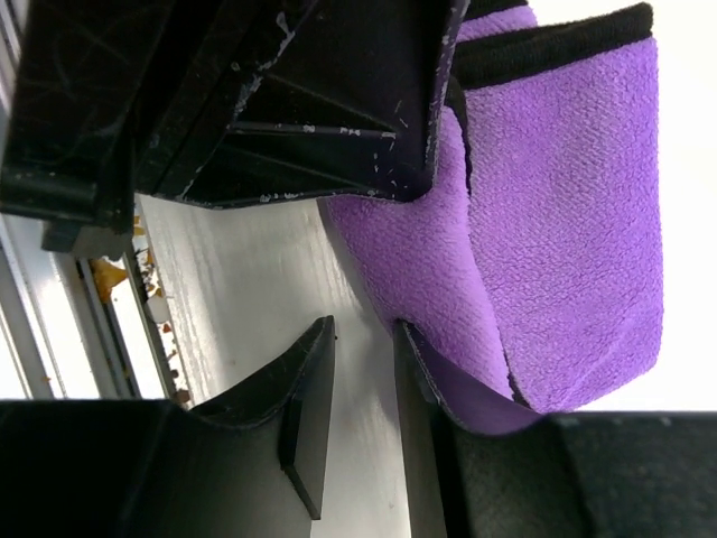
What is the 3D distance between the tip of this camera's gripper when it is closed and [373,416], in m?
0.04

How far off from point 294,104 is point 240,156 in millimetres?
19

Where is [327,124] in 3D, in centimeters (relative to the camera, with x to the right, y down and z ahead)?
(-0.8, -3.1, 9.1)

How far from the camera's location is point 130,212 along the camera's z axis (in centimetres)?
6.6

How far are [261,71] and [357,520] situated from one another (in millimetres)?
156

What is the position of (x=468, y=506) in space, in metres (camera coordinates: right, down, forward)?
(0.013, 0.030, 0.057)

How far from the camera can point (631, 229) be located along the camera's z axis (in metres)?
0.15

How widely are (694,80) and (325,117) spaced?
0.18 metres

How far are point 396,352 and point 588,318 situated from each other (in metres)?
0.07

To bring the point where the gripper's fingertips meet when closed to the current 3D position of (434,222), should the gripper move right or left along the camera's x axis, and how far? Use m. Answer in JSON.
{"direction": "right", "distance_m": 0.022}

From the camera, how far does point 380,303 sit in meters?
0.15

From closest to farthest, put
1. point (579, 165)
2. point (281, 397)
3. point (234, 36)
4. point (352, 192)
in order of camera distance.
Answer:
point (234, 36) → point (281, 397) → point (352, 192) → point (579, 165)

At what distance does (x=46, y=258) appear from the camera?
0.433 feet

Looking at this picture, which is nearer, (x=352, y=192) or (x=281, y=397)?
(x=281, y=397)

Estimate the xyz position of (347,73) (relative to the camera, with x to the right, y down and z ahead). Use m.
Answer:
(-0.004, -0.038, 0.083)

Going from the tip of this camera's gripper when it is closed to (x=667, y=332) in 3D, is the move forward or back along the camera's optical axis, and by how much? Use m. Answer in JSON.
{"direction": "forward", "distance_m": 0.039}

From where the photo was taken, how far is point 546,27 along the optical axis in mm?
134

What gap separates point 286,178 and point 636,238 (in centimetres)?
12.2

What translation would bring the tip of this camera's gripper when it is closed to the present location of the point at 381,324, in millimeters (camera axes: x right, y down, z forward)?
(6, -1, 9)

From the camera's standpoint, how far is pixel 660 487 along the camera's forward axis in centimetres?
3.0

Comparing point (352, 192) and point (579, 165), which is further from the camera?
point (579, 165)

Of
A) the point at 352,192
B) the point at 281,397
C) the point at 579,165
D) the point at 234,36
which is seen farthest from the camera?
the point at 579,165

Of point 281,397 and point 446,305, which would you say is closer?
point 281,397

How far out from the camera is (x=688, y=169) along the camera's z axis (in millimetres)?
186

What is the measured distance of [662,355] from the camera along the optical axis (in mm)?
188

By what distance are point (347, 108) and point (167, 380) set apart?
10.9 cm

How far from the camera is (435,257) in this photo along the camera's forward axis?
13.7cm
